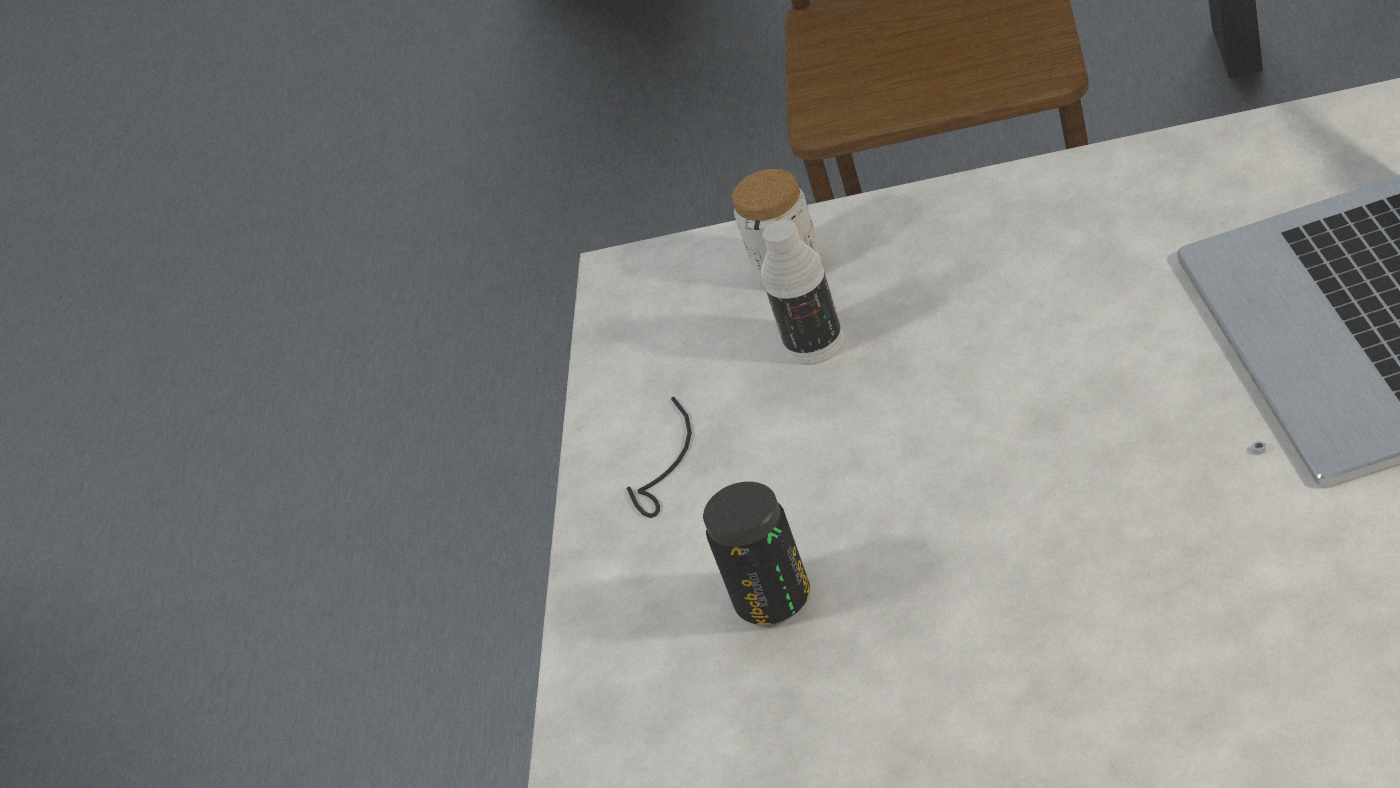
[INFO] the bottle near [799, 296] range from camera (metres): 1.8
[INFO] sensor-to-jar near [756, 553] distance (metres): 1.5
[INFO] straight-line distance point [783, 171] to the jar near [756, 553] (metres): 0.5
